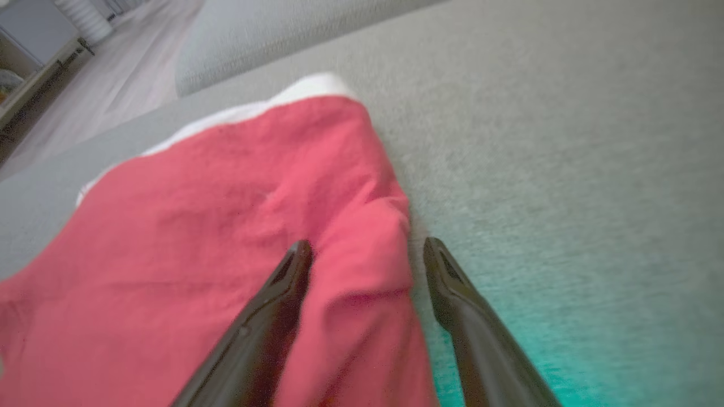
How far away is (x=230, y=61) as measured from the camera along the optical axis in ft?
1.267

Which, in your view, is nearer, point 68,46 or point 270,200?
point 270,200

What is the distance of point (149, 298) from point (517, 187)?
0.444 feet

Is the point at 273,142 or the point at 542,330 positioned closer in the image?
the point at 542,330

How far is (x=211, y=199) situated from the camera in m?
0.106

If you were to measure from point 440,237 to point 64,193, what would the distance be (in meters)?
0.290

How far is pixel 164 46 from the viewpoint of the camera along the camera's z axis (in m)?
1.636

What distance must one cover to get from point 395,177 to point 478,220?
3.6 cm

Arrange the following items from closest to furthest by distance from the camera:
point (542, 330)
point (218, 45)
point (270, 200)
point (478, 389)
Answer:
point (478, 389), point (542, 330), point (270, 200), point (218, 45)

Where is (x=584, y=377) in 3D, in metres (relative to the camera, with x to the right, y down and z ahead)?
(0.061, 0.042, 0.074)

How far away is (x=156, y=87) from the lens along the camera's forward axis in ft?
4.346

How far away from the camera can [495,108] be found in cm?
13.1

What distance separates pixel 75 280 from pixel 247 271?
0.225ft

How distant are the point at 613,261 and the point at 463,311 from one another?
5.6 centimetres

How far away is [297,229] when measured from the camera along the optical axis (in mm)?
105

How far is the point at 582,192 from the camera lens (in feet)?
0.327

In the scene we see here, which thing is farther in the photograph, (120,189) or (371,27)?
(371,27)

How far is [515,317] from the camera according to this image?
8.6cm

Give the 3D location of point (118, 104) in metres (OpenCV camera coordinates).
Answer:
(-1.231, -0.615, 1.360)

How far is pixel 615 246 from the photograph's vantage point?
8.8cm

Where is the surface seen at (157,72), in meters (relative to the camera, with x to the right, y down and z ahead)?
(-1.082, -0.814, 1.433)

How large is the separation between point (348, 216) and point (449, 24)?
17.3 cm

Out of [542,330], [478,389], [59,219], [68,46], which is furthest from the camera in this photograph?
[68,46]
